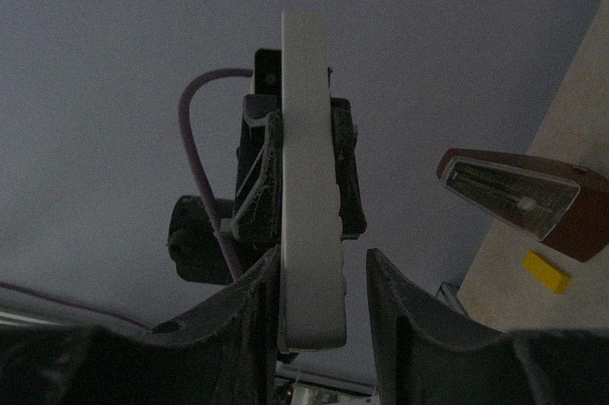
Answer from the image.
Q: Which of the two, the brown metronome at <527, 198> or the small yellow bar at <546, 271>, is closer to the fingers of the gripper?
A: the brown metronome
